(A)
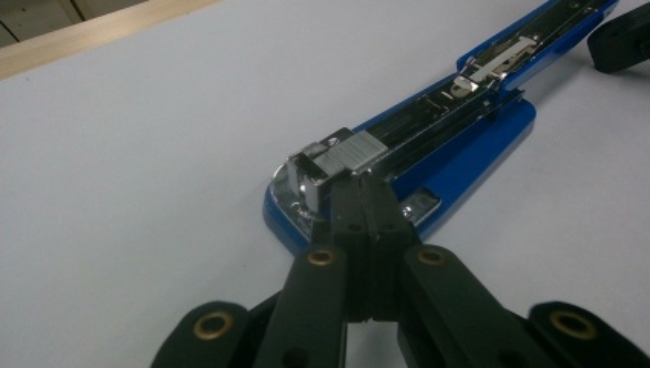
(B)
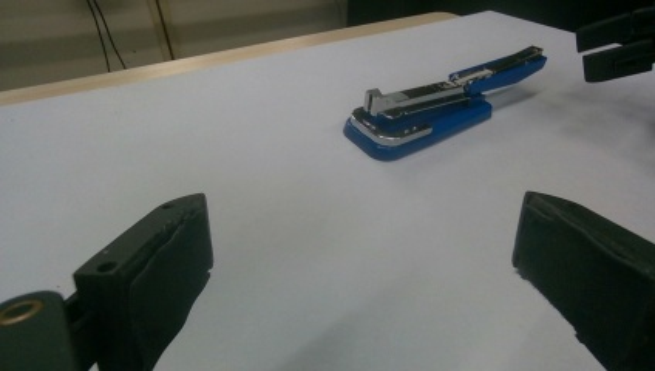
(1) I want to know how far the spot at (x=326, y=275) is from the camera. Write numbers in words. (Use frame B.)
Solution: Seventeen centimetres
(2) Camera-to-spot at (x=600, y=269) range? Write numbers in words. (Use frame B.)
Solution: Seven centimetres
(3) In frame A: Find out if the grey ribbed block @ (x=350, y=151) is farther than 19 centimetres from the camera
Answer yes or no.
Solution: No
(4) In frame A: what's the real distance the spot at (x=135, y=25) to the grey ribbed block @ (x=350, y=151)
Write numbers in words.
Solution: Twenty-eight centimetres
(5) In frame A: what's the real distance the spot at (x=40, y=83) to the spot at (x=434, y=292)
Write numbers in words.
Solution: Twenty-five centimetres
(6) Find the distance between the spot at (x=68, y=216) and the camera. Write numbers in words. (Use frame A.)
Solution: Fourteen centimetres
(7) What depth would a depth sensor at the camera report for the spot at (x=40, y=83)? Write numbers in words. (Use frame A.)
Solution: Twenty centimetres
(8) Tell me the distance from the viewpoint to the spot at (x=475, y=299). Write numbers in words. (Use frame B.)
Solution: Sixteen centimetres
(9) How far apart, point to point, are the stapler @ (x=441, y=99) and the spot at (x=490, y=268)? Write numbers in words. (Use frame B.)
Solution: Fifteen centimetres
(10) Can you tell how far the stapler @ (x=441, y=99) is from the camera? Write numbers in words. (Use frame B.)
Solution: Twenty-seven centimetres
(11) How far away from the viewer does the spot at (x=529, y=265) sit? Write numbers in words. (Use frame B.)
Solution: Nine centimetres
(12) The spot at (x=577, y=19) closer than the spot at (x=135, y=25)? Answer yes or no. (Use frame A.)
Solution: Yes
